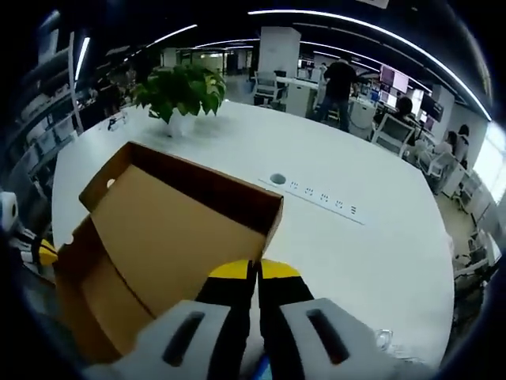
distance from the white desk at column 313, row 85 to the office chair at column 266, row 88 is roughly 92.2 cm
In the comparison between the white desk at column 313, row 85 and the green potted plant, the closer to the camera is the green potted plant.
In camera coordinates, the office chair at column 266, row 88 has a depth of 283.3 cm.
